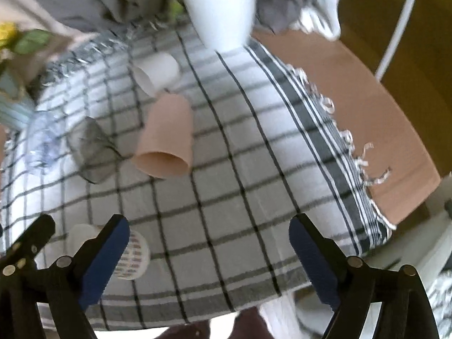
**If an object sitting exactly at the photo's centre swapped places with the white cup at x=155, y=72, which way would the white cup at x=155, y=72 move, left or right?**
Right

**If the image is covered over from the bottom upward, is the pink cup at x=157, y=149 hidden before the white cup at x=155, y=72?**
Yes

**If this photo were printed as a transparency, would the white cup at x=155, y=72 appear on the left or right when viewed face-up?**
Left

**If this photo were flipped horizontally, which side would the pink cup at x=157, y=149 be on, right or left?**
Right

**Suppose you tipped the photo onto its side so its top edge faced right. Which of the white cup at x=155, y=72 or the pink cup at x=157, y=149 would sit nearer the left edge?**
The pink cup

